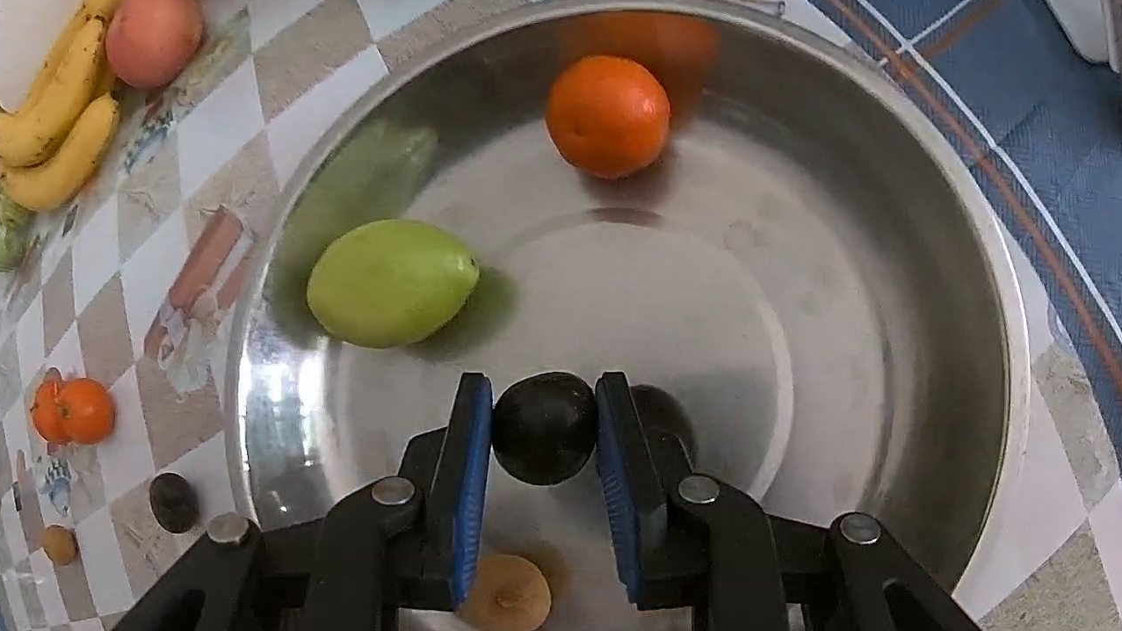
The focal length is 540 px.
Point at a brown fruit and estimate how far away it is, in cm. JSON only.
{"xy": [509, 594], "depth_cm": 12.3}
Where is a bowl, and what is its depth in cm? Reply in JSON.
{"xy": [891, 280], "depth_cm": 12.8}
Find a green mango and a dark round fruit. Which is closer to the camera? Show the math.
Green mango: at (392, 282), depth: about 14.9 cm
Dark round fruit: at (544, 427), depth: about 12.0 cm
Comparison: 12.0 < 14.9
Closer to the camera: dark round fruit
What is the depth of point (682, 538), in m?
0.072
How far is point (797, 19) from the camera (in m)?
0.166
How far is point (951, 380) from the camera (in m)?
0.108
